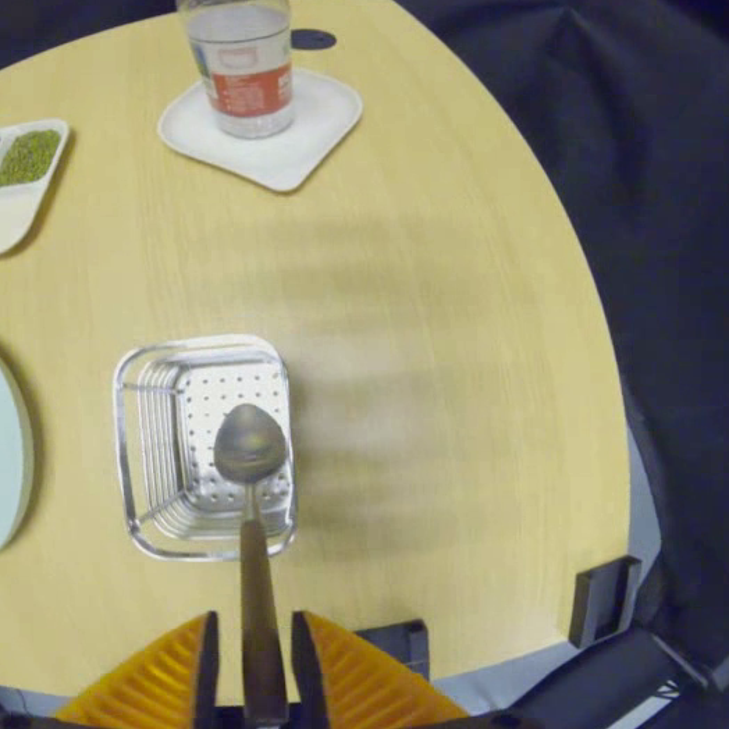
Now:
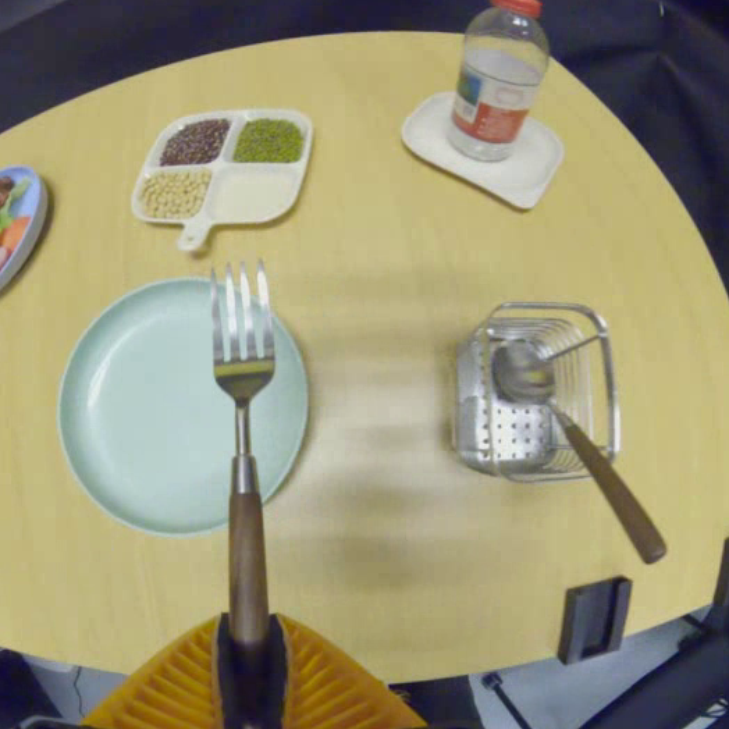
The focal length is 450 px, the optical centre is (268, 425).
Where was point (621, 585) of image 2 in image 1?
[414, 633]
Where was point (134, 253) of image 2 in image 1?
out of view
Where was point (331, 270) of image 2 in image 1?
[60, 296]
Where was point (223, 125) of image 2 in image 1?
out of view
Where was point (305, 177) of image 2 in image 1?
[48, 195]
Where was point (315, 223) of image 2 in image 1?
[57, 245]
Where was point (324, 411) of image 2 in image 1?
[60, 450]
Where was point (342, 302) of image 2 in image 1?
[67, 331]
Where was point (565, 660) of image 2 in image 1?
hidden
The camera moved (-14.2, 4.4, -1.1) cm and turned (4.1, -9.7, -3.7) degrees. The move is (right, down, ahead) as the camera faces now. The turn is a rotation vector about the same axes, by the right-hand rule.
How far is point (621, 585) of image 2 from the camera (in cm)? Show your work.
In image 1: (414, 633)
Lens distortion: too large to triangulate
Depth ≈ 23.8 cm
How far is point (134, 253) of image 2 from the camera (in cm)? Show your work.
In image 1: out of view, so can't triangulate
Depth ≈ 36.9 cm
